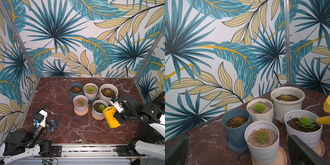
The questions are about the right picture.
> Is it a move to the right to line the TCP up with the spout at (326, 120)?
Yes.
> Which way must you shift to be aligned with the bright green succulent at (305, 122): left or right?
right
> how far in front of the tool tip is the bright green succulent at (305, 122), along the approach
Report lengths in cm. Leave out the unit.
22.6
